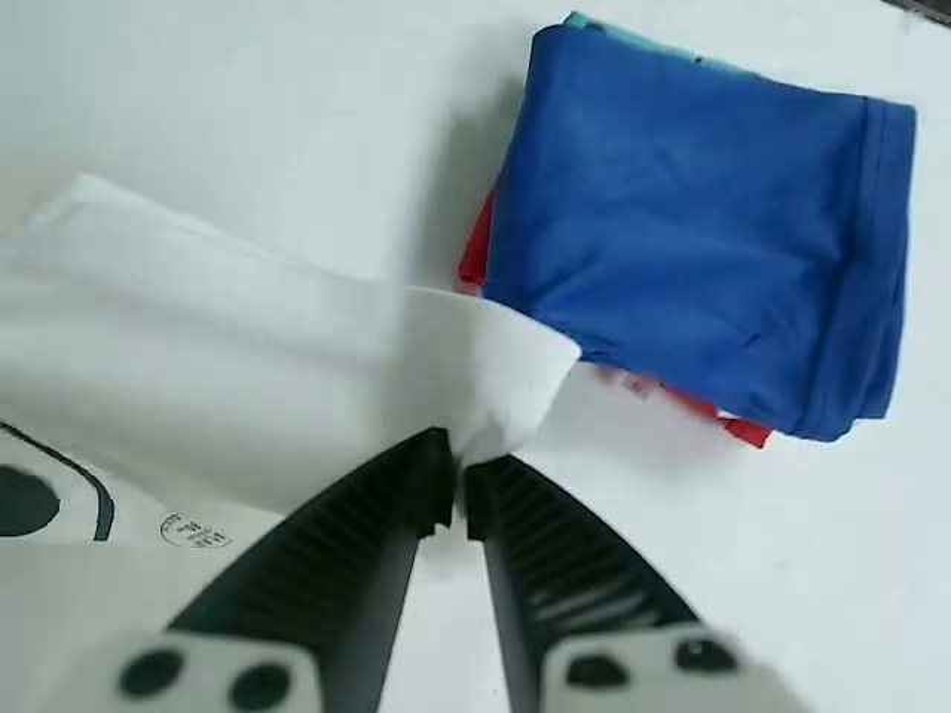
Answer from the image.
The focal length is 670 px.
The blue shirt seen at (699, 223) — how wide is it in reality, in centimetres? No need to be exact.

17 cm

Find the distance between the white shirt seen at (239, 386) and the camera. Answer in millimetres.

169 mm

